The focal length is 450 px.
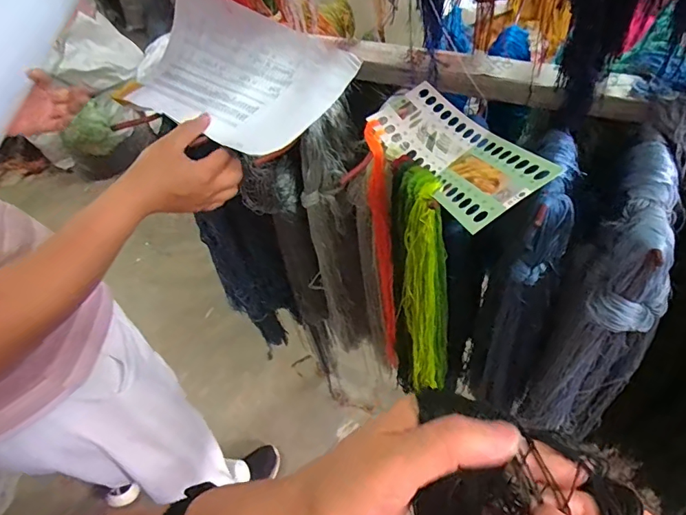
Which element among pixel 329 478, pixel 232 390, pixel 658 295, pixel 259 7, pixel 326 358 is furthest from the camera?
pixel 232 390

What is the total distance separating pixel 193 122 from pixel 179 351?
4.201 ft

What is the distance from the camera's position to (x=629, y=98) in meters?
0.49

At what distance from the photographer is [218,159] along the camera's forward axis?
21.16 inches

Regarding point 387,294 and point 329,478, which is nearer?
point 329,478

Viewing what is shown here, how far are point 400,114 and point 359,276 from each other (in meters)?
0.31

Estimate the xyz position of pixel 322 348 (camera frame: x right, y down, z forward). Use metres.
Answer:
(-0.043, 0.197, 0.988)

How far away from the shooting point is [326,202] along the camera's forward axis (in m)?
0.66

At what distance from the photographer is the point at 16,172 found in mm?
2343

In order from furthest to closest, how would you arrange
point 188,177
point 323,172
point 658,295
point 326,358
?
point 326,358 > point 323,172 > point 188,177 > point 658,295

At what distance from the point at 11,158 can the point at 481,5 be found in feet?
8.09

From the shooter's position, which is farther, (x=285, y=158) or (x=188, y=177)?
(x=285, y=158)

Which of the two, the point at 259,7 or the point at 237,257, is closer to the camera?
the point at 259,7

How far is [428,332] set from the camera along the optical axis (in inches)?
24.47

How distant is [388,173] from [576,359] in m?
0.32

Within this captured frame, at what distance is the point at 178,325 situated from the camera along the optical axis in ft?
5.54

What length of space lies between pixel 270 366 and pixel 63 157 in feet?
5.09

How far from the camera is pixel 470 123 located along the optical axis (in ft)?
1.63

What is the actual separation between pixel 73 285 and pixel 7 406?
0.26 m

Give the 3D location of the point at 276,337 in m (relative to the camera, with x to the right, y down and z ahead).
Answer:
(-0.147, 0.178, 1.019)

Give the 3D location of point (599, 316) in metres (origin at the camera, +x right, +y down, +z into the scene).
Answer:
(0.269, 0.062, 0.462)

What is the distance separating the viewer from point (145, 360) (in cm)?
77.9

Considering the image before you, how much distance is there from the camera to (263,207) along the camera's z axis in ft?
2.23
